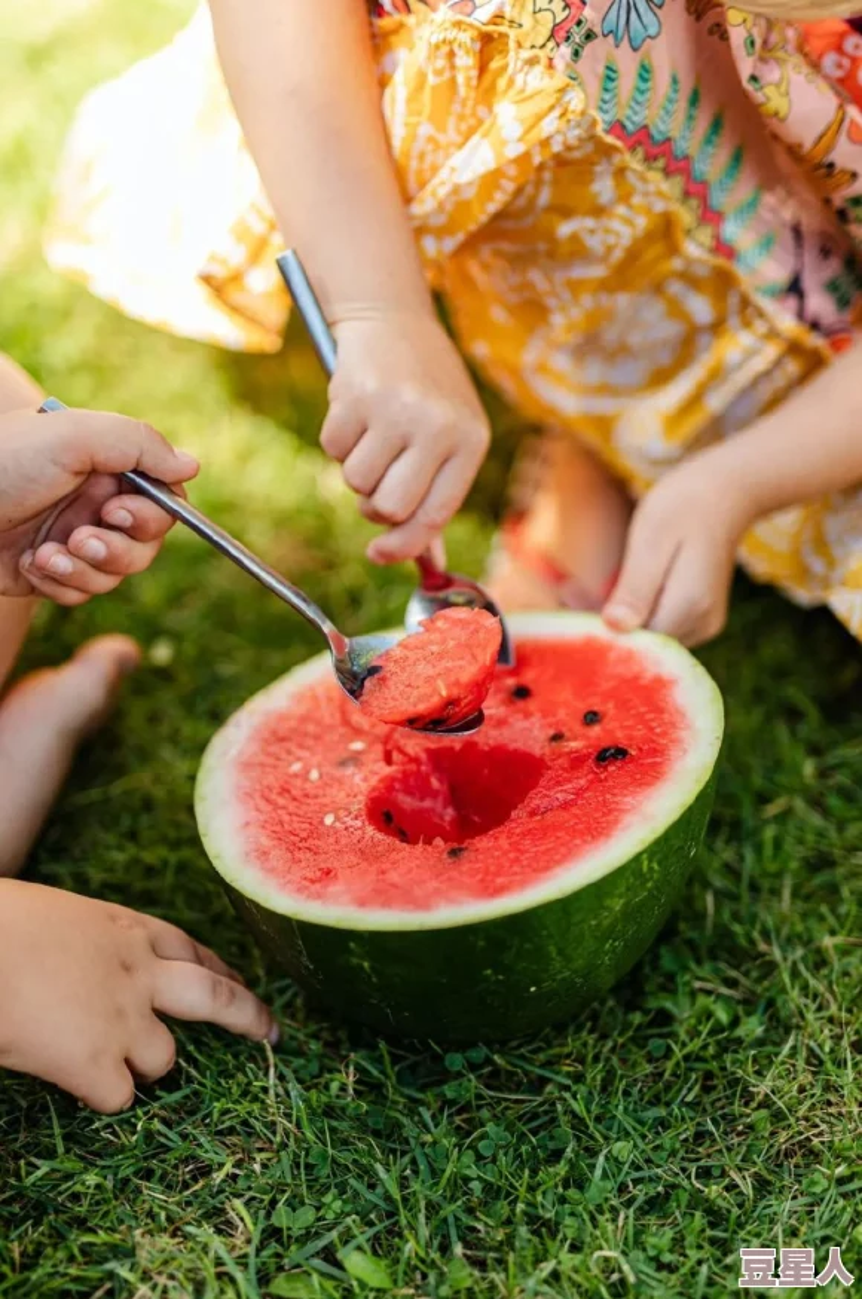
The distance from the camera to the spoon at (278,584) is 28.4 inches.
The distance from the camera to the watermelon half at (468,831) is 29.1 inches.
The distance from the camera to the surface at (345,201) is 30.0 inches.
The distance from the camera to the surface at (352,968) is 25.9 inches.
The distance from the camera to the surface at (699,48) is 30.3 inches.
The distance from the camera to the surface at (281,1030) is 28.2 inches.
